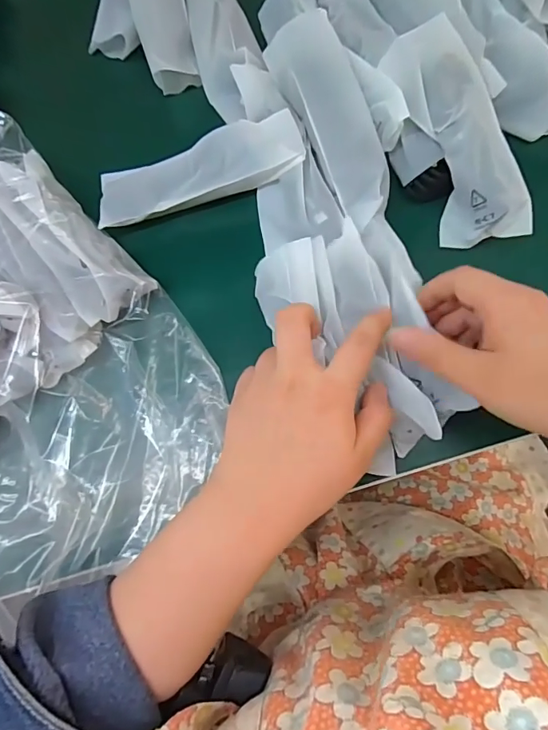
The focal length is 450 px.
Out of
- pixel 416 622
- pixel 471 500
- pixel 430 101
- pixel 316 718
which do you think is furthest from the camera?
pixel 471 500

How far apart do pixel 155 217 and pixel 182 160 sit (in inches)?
1.79

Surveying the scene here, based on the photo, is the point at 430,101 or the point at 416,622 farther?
the point at 430,101

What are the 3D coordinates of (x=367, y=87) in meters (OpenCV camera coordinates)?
(0.064, -0.191, 0.309)

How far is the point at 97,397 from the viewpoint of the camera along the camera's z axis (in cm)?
32.2

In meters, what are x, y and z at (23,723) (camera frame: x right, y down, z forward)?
(-0.102, 0.146, 0.183)

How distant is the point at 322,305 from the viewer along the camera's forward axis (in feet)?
0.937

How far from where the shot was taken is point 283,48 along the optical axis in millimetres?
318

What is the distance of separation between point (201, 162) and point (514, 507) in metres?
0.419

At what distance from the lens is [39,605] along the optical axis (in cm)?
24.3

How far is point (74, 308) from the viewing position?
30.2cm

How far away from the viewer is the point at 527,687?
171 millimetres

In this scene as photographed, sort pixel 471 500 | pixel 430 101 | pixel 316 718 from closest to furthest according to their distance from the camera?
1. pixel 316 718
2. pixel 430 101
3. pixel 471 500

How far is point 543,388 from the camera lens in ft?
0.738

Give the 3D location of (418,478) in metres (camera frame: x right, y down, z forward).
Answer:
(0.149, 0.117, 0.463)

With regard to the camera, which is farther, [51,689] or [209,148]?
[209,148]

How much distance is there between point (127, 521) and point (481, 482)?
343mm

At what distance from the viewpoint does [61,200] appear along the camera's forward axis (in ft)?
1.064

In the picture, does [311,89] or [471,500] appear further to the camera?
[471,500]

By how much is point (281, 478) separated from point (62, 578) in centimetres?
17.8

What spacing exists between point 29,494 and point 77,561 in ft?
0.186

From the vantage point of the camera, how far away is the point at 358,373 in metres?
0.248

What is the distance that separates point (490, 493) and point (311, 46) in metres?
0.410
